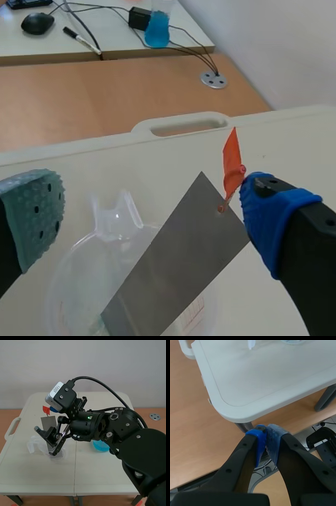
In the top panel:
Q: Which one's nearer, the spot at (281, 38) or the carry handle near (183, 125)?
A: the carry handle near (183, 125)
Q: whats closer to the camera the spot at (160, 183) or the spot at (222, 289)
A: the spot at (222, 289)
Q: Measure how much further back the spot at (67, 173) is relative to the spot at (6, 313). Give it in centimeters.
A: roughly 8.8 cm
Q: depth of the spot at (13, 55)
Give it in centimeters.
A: roughly 77.4 cm
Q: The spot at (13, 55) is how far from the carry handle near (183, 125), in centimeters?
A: roughly 55.2 cm
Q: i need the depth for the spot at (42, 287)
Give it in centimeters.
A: roughly 25.9 cm
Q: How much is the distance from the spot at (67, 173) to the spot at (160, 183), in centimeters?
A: roughly 9.5 cm
